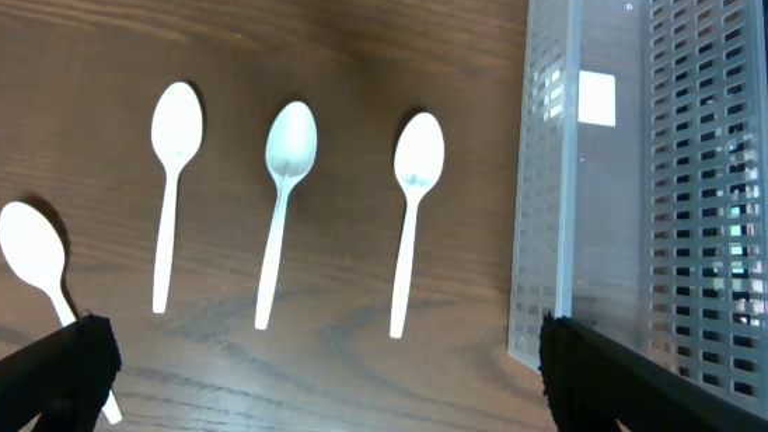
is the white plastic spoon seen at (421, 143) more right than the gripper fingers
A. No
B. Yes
B. Yes
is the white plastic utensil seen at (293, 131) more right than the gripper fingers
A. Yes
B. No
B. No
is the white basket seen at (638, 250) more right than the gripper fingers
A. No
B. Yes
B. Yes
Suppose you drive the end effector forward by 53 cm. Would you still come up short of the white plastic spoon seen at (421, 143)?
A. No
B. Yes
A. No
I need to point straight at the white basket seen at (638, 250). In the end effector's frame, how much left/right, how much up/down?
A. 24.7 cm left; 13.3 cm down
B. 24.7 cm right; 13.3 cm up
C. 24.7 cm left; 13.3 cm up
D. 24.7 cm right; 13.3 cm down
D. 24.7 cm right; 13.3 cm down
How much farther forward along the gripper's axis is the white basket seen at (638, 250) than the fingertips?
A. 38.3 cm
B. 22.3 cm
B. 22.3 cm
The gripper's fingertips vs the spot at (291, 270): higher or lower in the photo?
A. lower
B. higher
A. lower
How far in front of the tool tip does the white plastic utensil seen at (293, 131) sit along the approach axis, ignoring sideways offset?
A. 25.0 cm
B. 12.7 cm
A. 25.0 cm
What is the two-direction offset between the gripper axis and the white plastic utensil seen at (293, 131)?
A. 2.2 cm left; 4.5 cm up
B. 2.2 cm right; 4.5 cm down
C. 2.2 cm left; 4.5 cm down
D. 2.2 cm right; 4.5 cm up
C. 2.2 cm left; 4.5 cm down
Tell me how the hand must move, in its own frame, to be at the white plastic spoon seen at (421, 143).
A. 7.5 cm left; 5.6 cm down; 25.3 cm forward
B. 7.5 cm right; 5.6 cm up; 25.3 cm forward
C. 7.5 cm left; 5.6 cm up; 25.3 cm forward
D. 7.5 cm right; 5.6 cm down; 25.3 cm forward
D. 7.5 cm right; 5.6 cm down; 25.3 cm forward
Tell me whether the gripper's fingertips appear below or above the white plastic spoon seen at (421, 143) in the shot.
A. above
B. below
B. below
